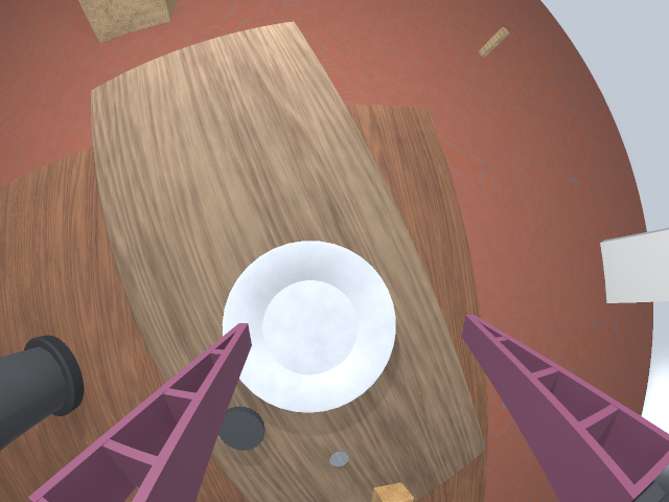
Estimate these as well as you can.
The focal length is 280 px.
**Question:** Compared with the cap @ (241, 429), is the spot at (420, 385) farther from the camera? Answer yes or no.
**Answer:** yes

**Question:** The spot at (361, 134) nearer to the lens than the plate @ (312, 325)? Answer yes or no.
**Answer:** no

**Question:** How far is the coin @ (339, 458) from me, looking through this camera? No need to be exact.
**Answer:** 24 centimetres

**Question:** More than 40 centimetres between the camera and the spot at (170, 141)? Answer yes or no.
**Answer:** no

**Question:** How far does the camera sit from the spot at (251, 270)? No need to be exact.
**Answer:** 23 centimetres

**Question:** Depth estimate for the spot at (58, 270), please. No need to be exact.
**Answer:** 20 centimetres

